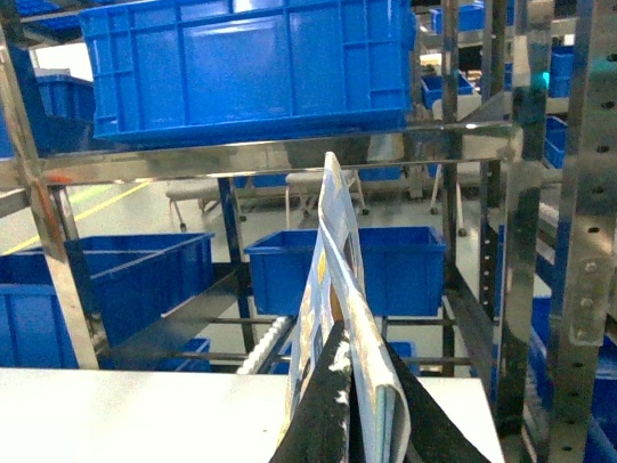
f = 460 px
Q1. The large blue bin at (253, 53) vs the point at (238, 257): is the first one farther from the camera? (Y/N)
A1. N

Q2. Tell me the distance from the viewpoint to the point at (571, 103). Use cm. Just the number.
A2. 52.8

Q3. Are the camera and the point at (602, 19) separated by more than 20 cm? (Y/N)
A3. Y

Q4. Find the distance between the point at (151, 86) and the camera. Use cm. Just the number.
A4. 57.4

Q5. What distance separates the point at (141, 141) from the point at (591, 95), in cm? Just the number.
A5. 55.3

